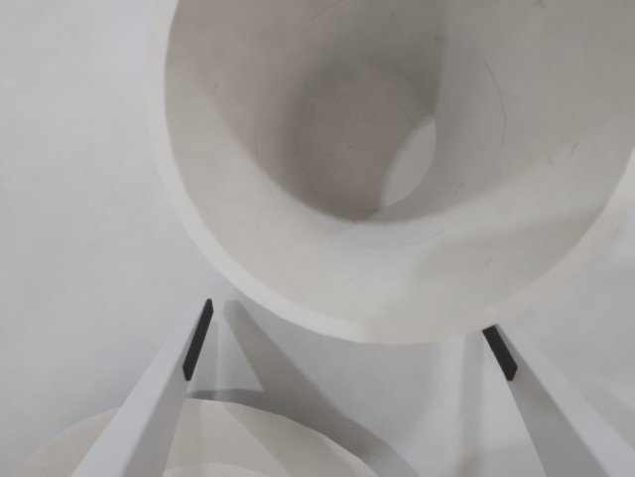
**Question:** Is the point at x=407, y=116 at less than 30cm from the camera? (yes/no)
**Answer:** Yes

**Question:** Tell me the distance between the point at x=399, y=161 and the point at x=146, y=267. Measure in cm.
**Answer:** Approximately 9.7cm

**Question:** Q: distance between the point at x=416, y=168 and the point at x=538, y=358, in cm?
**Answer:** Approximately 6.4cm

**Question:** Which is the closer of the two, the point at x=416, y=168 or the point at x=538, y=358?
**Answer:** The point at x=538, y=358

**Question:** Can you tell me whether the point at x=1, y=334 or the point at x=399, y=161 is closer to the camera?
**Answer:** The point at x=399, y=161

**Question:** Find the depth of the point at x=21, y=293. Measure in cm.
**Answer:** Approximately 14.5cm

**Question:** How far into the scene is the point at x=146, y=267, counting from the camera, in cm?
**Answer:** Approximately 14.0cm

